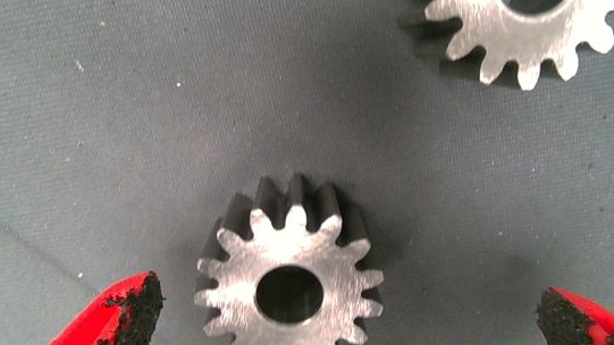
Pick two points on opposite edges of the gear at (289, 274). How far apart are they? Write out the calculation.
Actual span ~ 3.9 cm
Endpoints: (199, 304), (369, 248)
Span in the image = sqrt((369 - 199)**2 + (304 - 248)**2) = 179 px
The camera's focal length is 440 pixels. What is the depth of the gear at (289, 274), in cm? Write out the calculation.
Distance from the camera = focal length * actual span / span in the image = 440 * 3.9 / 179 = 9.6 cm
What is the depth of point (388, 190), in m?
0.115
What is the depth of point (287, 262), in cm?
9.4
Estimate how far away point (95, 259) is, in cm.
11.8
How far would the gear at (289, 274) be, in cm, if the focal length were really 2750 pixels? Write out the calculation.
Distance from the camera = focal length * actual span / span in the image = 2750 * 3.9 / 179 = 59.9 cm
